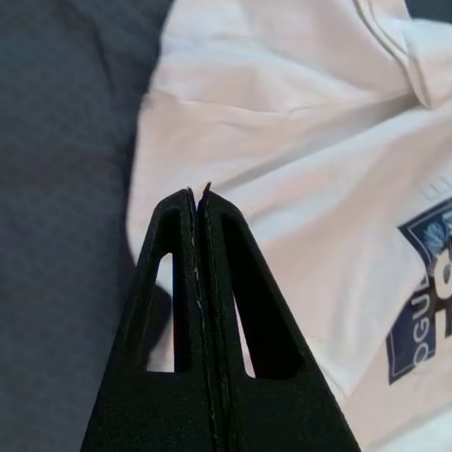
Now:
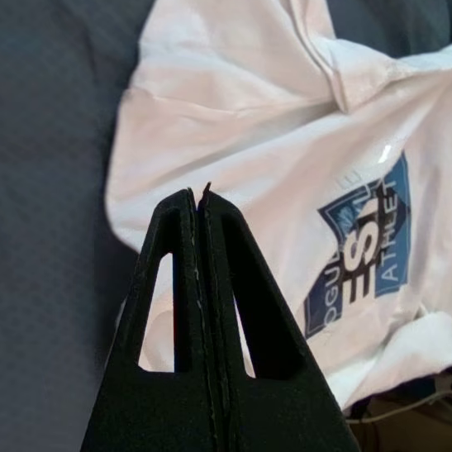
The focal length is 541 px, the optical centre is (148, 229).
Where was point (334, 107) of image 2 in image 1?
[413, 101]
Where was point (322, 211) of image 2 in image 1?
[404, 228]
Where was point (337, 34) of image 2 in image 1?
[412, 13]
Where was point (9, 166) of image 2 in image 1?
[8, 193]
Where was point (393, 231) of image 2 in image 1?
out of view
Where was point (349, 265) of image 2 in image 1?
[441, 292]
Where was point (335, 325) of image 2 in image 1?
[427, 364]
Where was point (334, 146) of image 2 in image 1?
[414, 148]
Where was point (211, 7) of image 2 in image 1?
out of view
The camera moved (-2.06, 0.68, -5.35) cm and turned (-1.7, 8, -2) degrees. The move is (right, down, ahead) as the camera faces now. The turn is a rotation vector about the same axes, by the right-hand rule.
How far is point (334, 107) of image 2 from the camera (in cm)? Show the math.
Match in image 1: (413, 101)
Lens distortion: small
Corrected for the turn = (413, 101) rotated by (1.7, -8, 2) degrees = (331, 99)
Disparity in y = 99 - 107 = -8 px, too small to triangulate
Depth by eye ≈ 37.7 cm
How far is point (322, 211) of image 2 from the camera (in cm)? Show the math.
Match in image 1: (404, 228)
Lens distortion: small
Corrected for the turn = (404, 228) rotated by (1.7, -8, 2) degrees = (317, 220)
Disparity in y = 220 - 211 = 9 px, too small to triangulate
Depth by eye ≈ 38.0 cm
